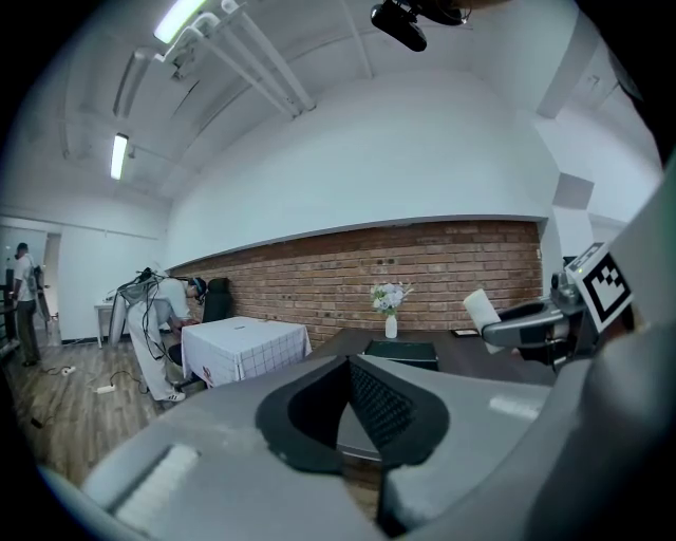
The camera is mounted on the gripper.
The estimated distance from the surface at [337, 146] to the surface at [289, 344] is 1.43 m.
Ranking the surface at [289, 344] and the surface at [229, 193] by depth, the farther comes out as the surface at [229, 193].
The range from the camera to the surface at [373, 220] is 0.88 m.
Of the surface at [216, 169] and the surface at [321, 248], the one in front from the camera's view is the surface at [321, 248].
